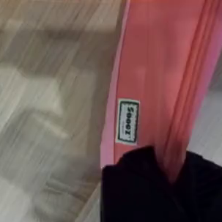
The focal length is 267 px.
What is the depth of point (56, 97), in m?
0.245
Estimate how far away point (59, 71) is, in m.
0.241
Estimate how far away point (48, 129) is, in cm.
24.9
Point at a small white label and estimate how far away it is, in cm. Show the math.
Position in the image: (128, 121)
Edges: (126, 143), (128, 99)
Apparent size = √((128 - 126)² + (143 - 99)²) = 44 px
True size ≈ 3.4 cm
Depth = focal length × true size / apparent size = 267 × 3.4 / 44 = 20.6 cm
